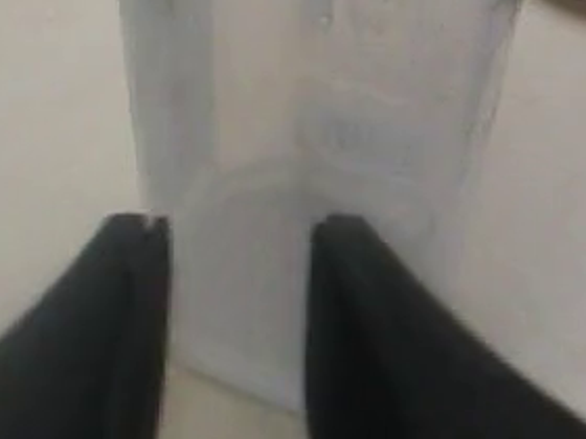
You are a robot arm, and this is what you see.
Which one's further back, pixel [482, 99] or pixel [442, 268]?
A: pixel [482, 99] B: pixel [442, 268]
A: pixel [482, 99]
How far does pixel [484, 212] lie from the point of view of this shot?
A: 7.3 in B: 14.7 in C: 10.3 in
C: 10.3 in
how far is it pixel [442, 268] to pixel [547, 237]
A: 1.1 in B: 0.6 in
A: 1.1 in
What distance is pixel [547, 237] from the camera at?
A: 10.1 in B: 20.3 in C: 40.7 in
A: 10.1 in
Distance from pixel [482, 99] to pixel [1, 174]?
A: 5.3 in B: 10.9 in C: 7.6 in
A: 5.3 in
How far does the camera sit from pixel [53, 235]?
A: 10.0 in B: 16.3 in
A: 10.0 in
